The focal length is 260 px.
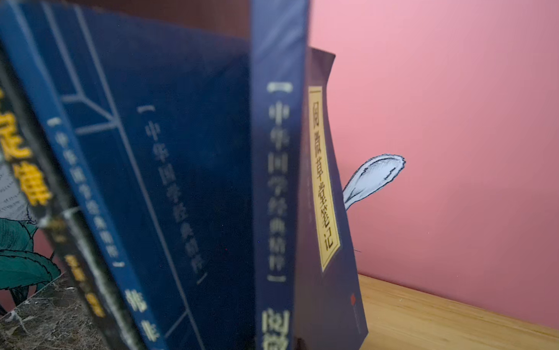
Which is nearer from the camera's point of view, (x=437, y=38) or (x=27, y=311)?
(x=437, y=38)

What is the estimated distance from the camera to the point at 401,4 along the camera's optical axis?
1.030 ft

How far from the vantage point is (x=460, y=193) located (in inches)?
13.77

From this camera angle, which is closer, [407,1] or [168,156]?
[168,156]

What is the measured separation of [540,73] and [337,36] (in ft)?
0.717

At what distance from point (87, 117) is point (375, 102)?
1.132 ft

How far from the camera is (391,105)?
344 millimetres

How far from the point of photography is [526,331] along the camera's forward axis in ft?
0.659

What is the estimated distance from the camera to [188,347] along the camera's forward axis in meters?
0.067

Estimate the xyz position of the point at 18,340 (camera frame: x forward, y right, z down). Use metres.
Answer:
(0.362, -0.405, 0.239)

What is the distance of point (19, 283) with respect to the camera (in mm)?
465

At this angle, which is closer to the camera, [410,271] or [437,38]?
[437,38]

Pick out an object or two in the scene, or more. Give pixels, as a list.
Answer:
- upright navy paperback (329, 317)
- navy book (277, 206)

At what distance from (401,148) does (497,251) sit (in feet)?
0.628

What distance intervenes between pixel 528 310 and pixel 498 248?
0.109 meters

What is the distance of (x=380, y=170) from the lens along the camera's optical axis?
0.369 meters

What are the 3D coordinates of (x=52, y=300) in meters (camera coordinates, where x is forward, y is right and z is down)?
(0.427, -0.407, 0.210)

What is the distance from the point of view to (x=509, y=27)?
0.294m
